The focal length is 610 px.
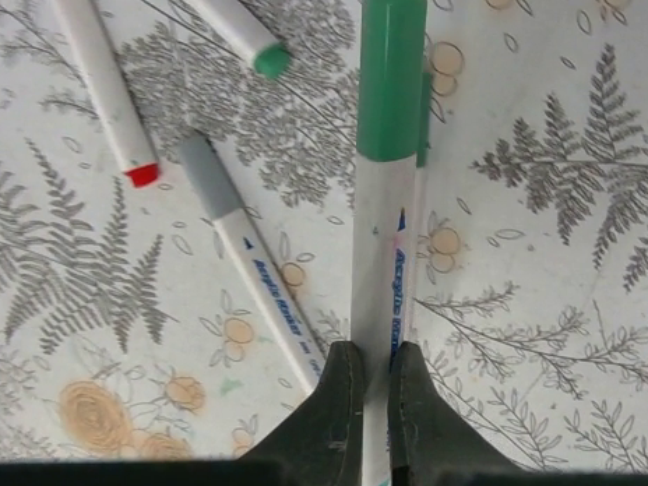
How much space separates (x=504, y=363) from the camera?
21.2 centimetres

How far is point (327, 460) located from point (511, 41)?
0.15 meters

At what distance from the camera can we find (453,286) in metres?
0.21

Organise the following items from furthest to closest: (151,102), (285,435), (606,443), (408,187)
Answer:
(151,102) → (606,443) → (408,187) → (285,435)

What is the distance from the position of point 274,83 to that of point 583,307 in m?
0.13

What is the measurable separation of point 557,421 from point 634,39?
131 millimetres

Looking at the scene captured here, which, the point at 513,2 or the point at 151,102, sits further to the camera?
the point at 151,102

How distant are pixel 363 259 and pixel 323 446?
5.3cm

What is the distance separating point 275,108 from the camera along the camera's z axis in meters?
0.22

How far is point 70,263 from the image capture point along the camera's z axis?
27.3 centimetres

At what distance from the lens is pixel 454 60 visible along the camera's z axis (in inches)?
7.59

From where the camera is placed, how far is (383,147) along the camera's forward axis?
0.390 feet

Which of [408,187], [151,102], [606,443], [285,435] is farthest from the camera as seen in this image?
[151,102]

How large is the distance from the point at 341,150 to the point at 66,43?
0.12 m

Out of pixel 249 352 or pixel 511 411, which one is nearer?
pixel 511 411

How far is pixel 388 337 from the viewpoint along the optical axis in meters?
0.14

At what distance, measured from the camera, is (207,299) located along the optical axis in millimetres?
252

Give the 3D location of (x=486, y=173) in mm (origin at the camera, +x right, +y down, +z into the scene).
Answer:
(54, -23, 198)

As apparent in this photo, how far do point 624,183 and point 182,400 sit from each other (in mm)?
201

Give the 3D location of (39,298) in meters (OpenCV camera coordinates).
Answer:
(-0.128, 0.025, 0.285)

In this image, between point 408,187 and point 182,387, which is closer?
point 408,187

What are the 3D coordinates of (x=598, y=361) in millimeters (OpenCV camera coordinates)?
(96, 41, 199)

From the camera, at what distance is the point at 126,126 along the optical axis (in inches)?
9.24
